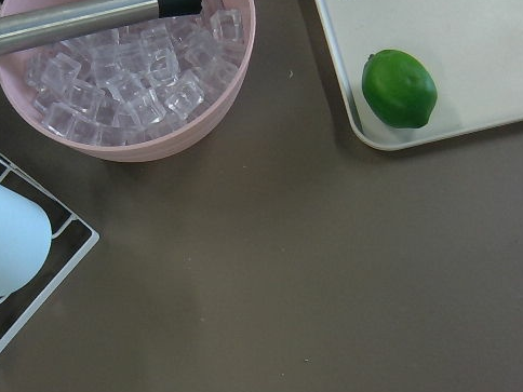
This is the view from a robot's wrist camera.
The span of the round green lime from edge to edge is 63mm.
